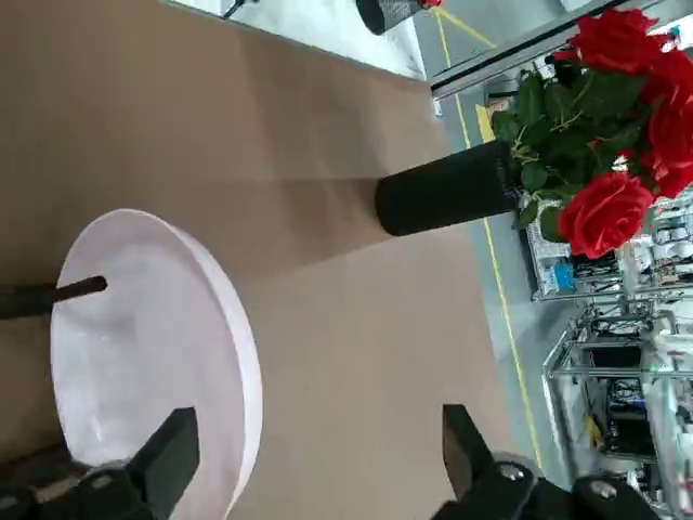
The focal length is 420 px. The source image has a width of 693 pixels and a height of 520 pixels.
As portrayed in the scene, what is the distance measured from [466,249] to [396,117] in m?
0.307

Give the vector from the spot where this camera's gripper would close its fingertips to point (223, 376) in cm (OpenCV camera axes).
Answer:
(-5.2, 0.1, 4.9)

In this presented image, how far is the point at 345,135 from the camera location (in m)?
0.594

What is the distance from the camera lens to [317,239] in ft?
1.690

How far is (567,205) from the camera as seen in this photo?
0.442 meters

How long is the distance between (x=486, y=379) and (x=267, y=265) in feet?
1.907

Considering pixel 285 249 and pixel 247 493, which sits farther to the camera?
pixel 285 249

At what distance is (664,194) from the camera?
1.559 feet

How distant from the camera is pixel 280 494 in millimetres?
413

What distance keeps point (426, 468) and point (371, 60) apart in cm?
64.8

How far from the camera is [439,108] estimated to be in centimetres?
85.6

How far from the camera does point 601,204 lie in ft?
1.368

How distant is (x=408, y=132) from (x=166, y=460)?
0.706 m

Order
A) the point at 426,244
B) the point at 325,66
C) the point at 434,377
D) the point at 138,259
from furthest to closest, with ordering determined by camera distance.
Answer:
the point at 426,244 > the point at 434,377 > the point at 325,66 > the point at 138,259

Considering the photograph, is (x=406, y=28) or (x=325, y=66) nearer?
(x=325, y=66)

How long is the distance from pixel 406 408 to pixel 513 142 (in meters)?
0.391

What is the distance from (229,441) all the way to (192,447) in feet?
0.232

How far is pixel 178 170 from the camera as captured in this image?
382mm

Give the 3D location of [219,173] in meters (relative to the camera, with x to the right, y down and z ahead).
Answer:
(-0.128, -0.088, 0.416)

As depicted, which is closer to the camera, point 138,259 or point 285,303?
point 138,259

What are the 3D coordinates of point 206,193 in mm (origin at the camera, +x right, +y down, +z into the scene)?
(-136, -66, 401)

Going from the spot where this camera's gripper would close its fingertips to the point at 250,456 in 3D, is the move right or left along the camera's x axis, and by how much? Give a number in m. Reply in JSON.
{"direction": "left", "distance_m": 0.038}

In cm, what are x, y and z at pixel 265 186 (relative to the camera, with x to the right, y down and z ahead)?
(-9.0, -8.3, 46.2)

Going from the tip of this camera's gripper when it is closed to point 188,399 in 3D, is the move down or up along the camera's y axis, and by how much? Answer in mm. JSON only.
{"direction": "down", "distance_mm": 20}

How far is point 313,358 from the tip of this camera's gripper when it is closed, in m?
0.327

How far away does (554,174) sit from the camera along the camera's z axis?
51.3cm

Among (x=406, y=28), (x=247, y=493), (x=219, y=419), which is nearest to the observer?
(x=219, y=419)
